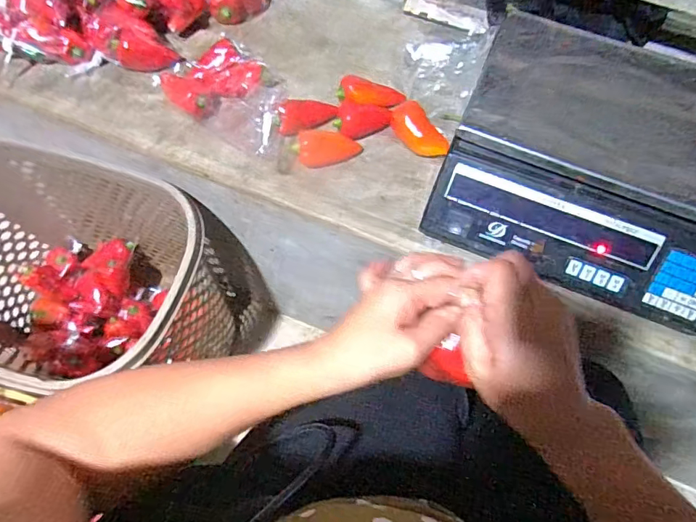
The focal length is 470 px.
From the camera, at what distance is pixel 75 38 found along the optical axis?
677mm

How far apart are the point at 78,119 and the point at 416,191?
0.475 meters

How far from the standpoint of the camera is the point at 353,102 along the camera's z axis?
650mm

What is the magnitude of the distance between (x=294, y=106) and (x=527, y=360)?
48.3 centimetres

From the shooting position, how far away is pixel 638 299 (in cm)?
51.6

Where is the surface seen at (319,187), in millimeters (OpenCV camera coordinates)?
(-37, -96, 616)

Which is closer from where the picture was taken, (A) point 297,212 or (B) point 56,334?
(A) point 297,212

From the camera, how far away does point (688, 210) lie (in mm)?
484

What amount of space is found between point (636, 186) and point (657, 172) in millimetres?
29

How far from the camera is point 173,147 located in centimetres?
63.0

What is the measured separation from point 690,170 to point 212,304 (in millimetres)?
675

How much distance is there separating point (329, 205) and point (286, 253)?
0.172 meters

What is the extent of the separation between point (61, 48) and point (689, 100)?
820mm

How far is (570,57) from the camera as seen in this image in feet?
1.814

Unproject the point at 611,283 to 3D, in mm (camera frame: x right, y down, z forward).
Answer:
(299, 26, 522)

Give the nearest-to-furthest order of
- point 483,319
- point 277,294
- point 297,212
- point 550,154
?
point 483,319 → point 550,154 → point 297,212 → point 277,294

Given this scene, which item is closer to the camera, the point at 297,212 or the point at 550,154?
the point at 550,154

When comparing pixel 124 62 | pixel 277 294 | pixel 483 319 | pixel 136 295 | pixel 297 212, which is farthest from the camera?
pixel 136 295

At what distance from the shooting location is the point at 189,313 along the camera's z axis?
68.1cm

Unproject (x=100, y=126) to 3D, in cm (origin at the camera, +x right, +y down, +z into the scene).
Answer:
(-34.3, -18.6, 65.7)

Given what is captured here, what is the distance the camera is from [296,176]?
628 millimetres

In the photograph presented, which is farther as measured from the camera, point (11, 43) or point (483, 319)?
point (11, 43)

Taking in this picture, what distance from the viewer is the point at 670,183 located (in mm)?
487
